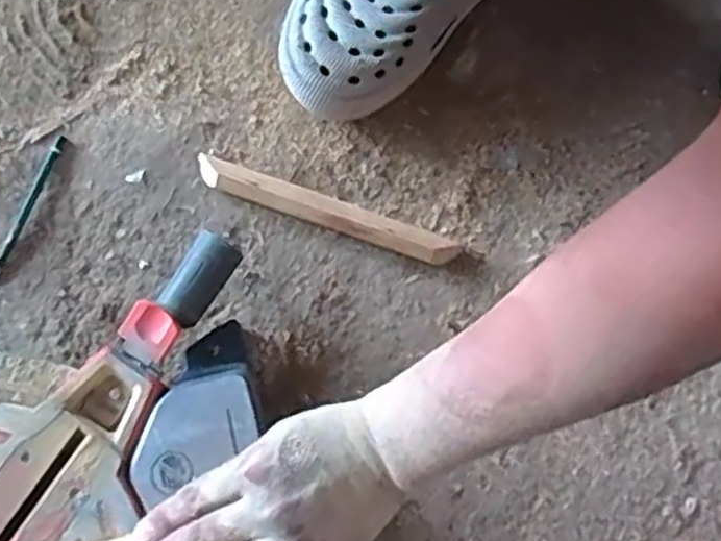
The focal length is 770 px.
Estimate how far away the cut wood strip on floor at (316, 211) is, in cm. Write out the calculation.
Endpoints: (199, 168), (459, 258)
Real size ≈ 22.2 cm
Apparent size = √((459 − 199)² + (258 − 168)²) = 275 px
Depth = focal length × real size / apparent size = 770 × 22.2 / 275 = 62.2 cm
